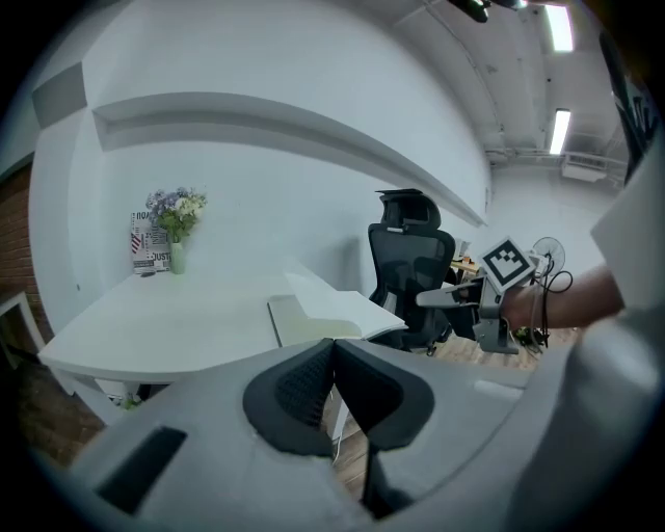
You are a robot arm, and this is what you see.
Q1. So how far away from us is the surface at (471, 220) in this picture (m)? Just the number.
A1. 2.269

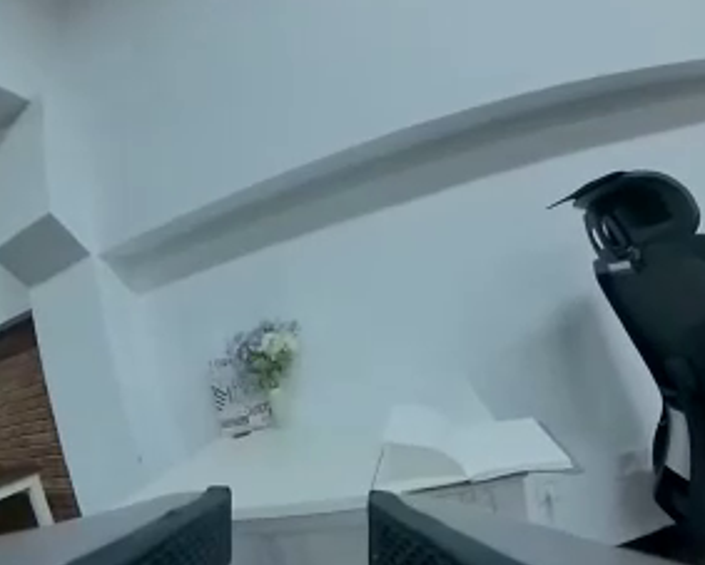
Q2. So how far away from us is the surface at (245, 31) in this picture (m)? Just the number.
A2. 1.133

